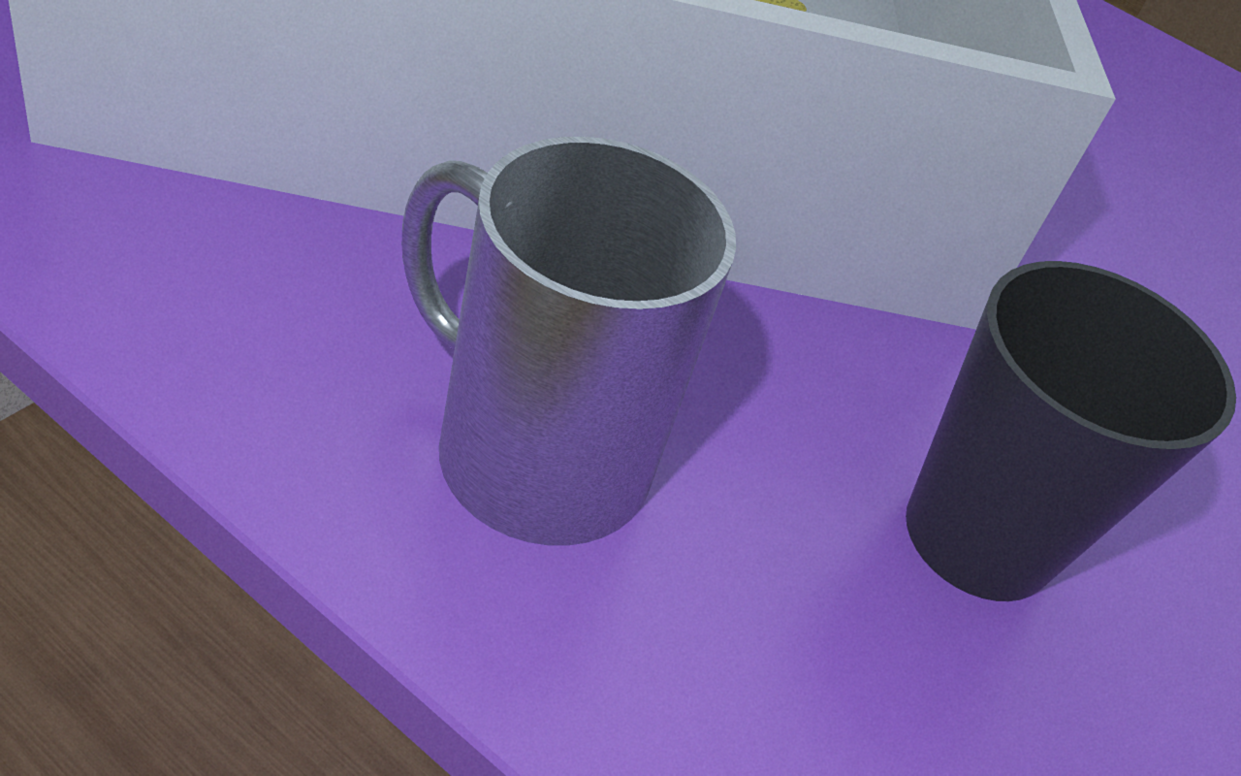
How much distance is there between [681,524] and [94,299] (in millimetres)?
225

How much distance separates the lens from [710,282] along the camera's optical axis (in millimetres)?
352

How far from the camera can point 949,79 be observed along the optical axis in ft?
1.487

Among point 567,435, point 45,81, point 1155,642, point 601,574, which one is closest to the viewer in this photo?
point 567,435

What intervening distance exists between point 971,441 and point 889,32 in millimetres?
157

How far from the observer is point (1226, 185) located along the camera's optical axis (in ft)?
2.194

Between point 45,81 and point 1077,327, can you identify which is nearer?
point 1077,327

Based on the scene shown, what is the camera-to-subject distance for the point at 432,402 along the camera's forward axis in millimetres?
448

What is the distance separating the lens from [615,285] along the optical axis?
0.426 meters

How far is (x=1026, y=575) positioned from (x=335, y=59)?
308 mm

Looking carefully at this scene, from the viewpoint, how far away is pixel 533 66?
1.506ft

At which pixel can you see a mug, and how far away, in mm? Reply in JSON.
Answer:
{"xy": [557, 354], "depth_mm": 352}

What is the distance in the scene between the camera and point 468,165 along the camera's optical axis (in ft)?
1.276

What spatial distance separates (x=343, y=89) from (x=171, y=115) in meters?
0.071

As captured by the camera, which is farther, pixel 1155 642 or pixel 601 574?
pixel 1155 642

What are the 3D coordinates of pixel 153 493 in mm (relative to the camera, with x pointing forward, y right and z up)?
(419, -157, -35)

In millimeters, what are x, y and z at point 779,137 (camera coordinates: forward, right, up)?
(475, 61, 96)

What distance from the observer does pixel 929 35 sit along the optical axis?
0.647 meters
